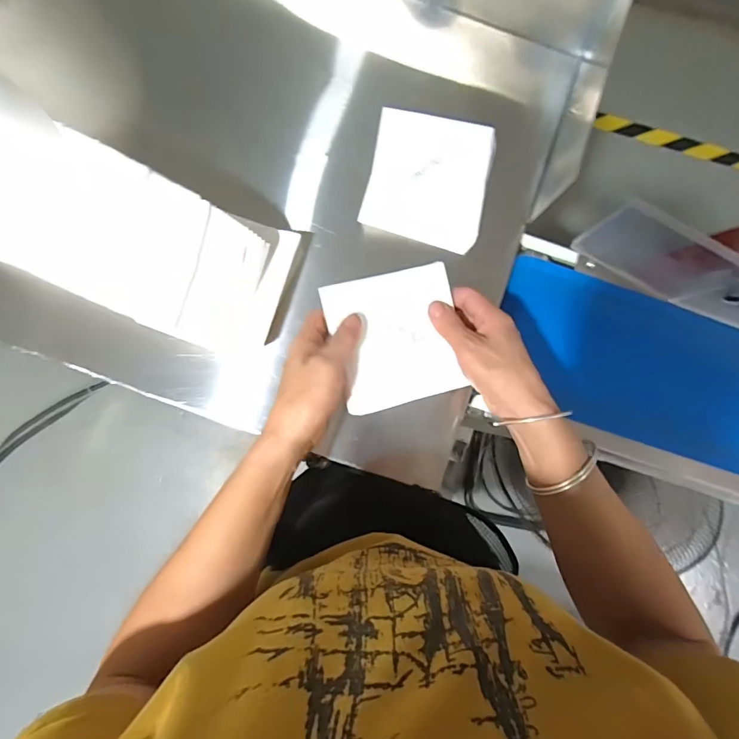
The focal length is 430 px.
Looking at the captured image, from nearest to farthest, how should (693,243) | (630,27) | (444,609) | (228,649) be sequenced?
(228,649) → (444,609) → (693,243) → (630,27)

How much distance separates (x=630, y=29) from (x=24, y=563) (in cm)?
300.4

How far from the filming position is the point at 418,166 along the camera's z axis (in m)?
0.435

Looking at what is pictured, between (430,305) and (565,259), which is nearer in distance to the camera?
(430,305)

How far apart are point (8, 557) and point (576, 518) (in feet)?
5.600

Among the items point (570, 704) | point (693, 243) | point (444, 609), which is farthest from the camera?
point (693, 243)

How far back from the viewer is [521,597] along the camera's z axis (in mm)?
247

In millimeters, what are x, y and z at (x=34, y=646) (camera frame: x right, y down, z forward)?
(-1090, 903, 1392)

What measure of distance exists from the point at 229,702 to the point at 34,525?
63.72 inches

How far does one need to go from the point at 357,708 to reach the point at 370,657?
0.94 inches

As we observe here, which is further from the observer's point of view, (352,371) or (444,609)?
(352,371)

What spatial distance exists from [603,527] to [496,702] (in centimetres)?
18.4

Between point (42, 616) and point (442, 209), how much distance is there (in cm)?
178.6

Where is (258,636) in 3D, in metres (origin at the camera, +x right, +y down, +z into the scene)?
(-0.057, 0.137, 0.220)

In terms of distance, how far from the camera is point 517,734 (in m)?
0.183

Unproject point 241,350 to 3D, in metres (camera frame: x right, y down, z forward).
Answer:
(-0.121, -0.018, 0.403)

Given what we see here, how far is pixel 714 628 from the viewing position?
135.5 centimetres

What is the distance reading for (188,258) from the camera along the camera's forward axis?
0.356 metres

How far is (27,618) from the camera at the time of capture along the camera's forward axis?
4.530ft

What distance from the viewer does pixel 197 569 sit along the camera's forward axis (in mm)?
314

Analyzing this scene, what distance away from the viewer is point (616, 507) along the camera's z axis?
33.5 centimetres

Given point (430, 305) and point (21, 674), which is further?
point (21, 674)

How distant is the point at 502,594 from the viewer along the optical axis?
0.247 metres
